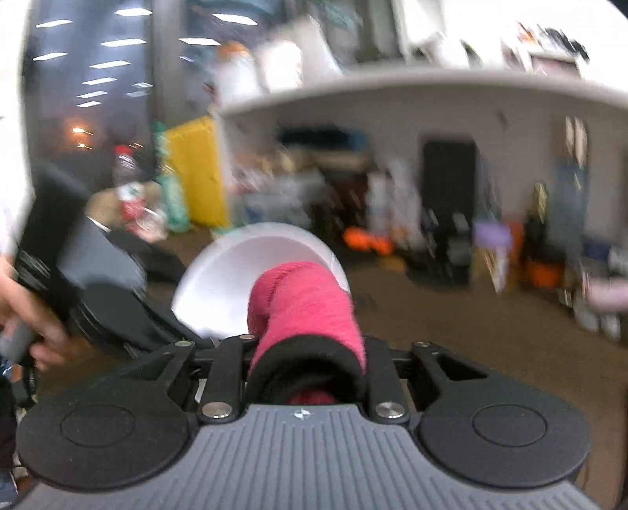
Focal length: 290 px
How much farther than point 514,125 is point 389,118 from the camera (cm)? Roughly is fine. Number only.
13
Quick one: depth of point 530,320 (cm)? Roughly is fine. Number only.
22
distance from camera to point 294,151 (cm)? Roughly is fine. Number only.
48
In terms of depth, which comes first from the camera: point 241,132 or point 169,365?
point 169,365
From the camera, how far is point 281,414 (cm)? Roughly is fine. Number only.
6
